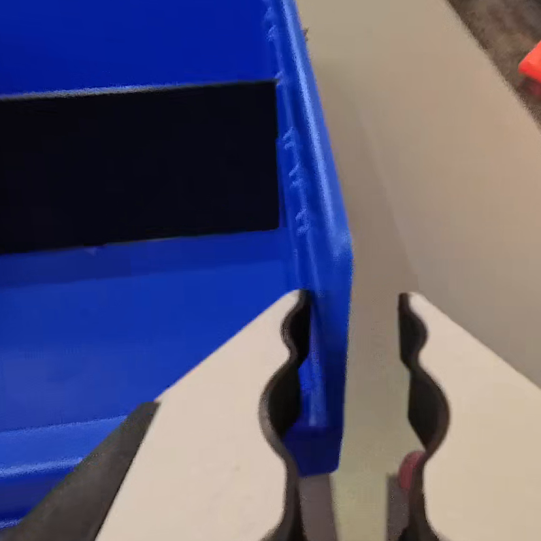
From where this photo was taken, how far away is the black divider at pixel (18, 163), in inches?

9.9 in

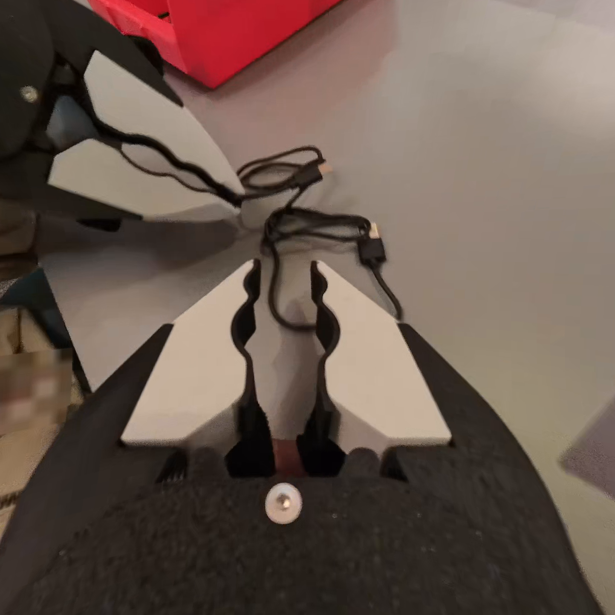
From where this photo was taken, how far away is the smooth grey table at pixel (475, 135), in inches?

8.8 in

